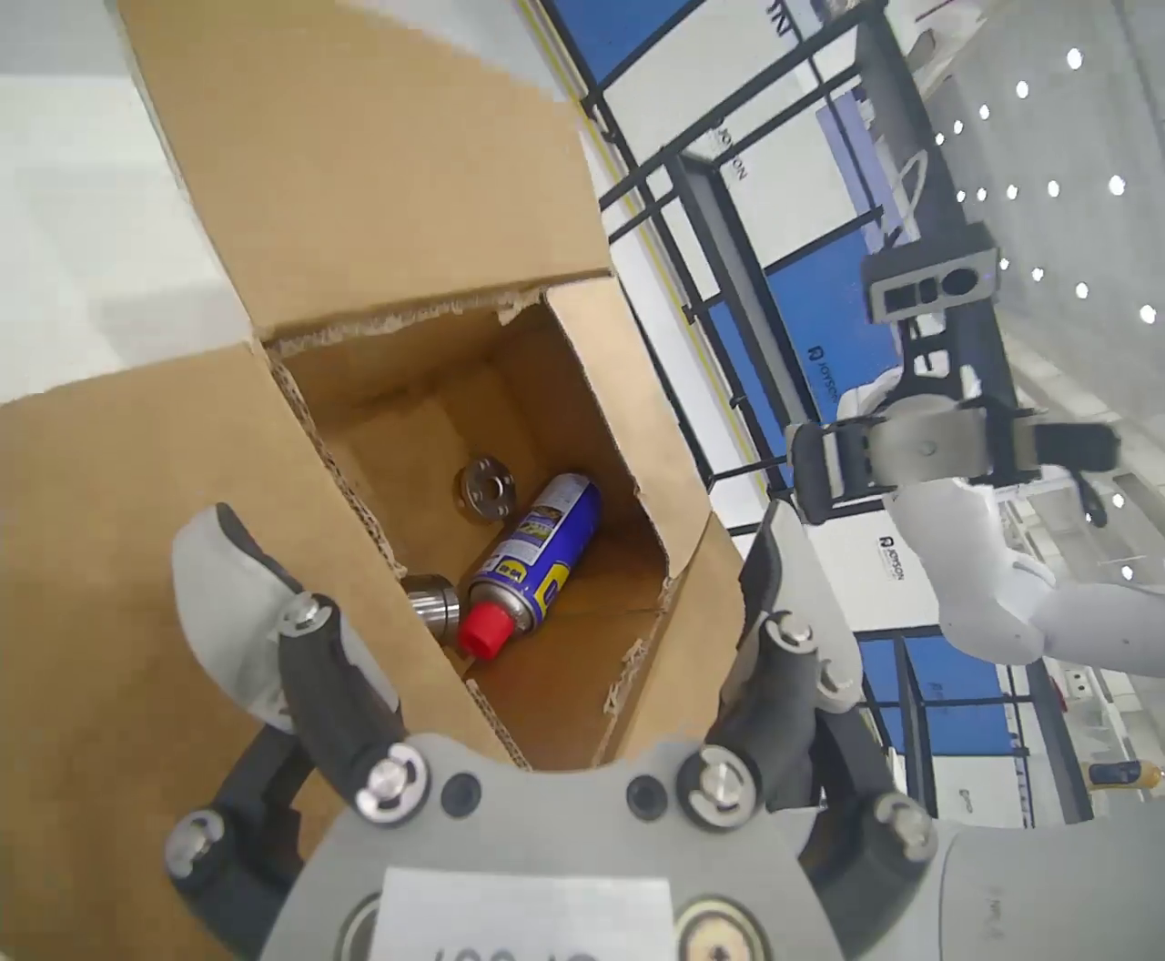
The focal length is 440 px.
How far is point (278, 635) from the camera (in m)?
0.07
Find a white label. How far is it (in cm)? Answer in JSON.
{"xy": [434, 915], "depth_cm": 4.6}
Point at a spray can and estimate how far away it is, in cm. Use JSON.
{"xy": [523, 575], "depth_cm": 33.3}
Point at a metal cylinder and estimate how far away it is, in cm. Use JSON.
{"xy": [434, 601], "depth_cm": 28.1}
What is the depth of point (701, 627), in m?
0.31
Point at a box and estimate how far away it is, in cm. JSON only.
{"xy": [398, 215], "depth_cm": 17.8}
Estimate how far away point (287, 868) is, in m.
0.07
